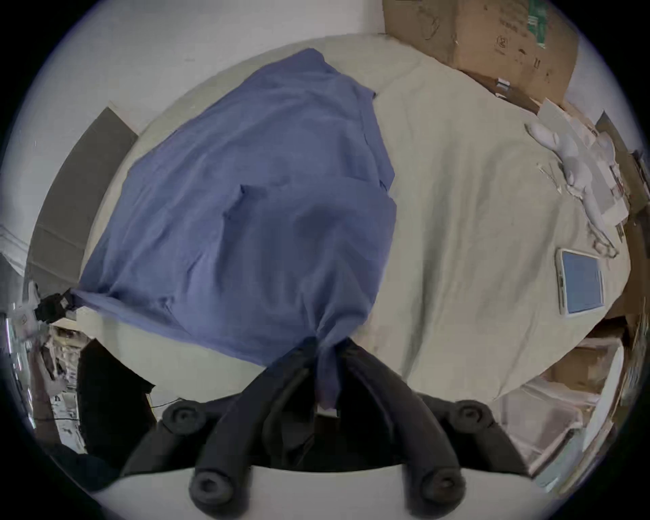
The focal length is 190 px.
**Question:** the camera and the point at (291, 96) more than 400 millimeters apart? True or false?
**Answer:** False.

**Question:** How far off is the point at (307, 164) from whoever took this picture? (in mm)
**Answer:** The depth of the point at (307, 164) is 168 millimeters.

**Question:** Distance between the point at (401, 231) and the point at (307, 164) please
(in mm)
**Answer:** The point at (307, 164) lies at a distance from the point at (401, 231) of about 106 millimeters.

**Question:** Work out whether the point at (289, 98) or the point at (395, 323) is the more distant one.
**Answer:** In this photo, of the point at (289, 98) and the point at (395, 323), the more distant one is the point at (289, 98).

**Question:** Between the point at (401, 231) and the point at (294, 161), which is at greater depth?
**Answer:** Out of the point at (401, 231) and the point at (294, 161), the one further from the camera is the point at (294, 161).

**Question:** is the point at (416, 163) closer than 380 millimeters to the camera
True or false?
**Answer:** True.

